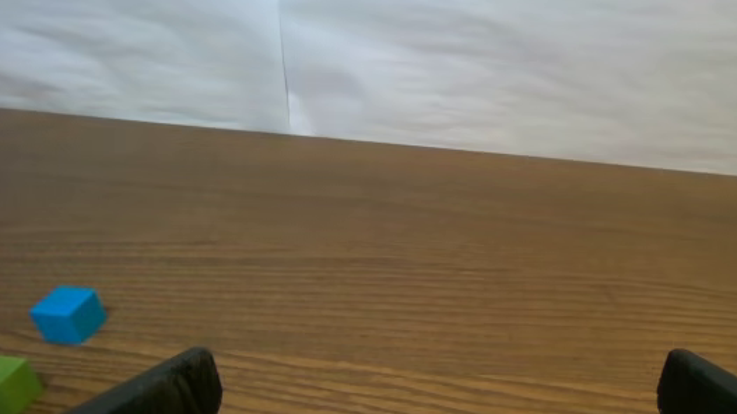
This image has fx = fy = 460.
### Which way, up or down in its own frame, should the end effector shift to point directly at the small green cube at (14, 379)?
down

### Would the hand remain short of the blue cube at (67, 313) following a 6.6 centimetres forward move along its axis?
yes

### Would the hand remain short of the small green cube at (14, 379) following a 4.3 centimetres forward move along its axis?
yes

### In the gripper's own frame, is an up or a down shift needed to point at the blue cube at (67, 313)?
down

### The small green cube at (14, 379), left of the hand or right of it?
left

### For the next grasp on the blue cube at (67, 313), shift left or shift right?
left

